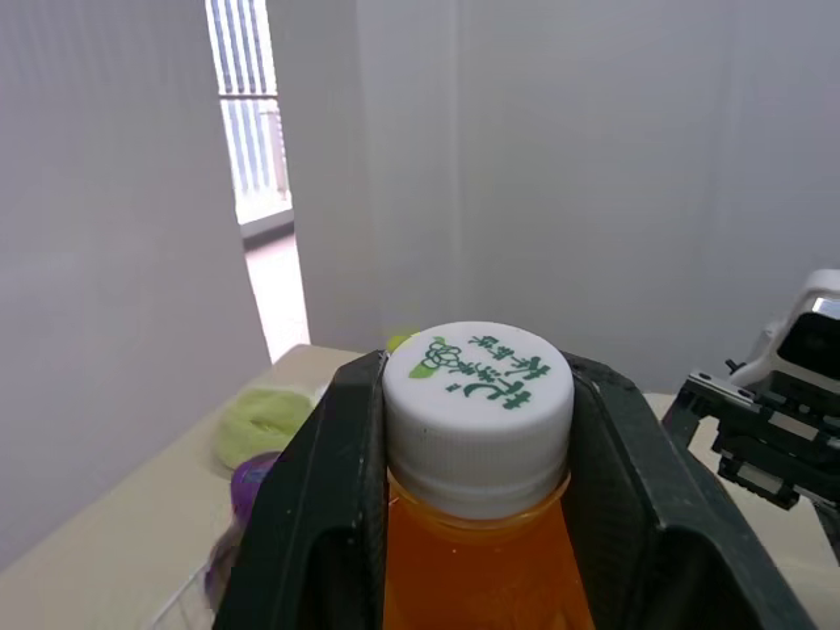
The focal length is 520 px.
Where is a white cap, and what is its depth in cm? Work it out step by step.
Position in the image: (479, 393)
Opposite edges: (386, 420), (570, 420)
Apparent size = 570 − 386 = 184 px
Actual size ≈ 2.7 cm
Distance from the camera = focal length × actual size ÷ apparent size = 520 × 2.7 ÷ 184 = 7.6 cm
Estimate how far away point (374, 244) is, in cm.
100.6
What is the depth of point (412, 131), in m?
0.918
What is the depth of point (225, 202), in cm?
86.2
